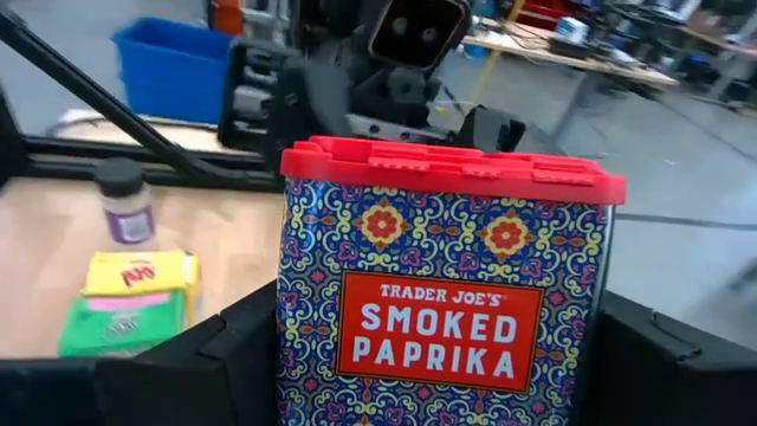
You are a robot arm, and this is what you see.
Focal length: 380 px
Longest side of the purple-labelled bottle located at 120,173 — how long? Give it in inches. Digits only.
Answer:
3.9
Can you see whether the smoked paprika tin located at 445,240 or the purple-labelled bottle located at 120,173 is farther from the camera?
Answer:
purple-labelled bottle
